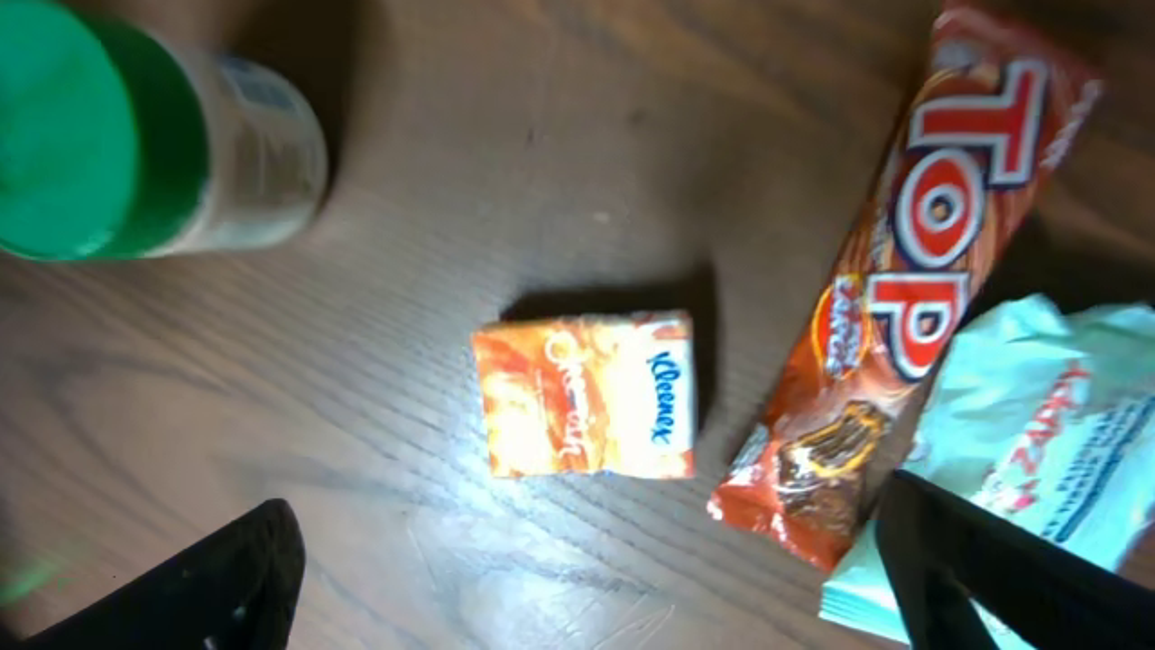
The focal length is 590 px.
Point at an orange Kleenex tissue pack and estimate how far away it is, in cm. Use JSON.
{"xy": [587, 376], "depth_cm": 18.6}
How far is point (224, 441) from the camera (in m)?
0.254
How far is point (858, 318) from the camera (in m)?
0.174
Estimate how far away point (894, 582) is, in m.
0.090
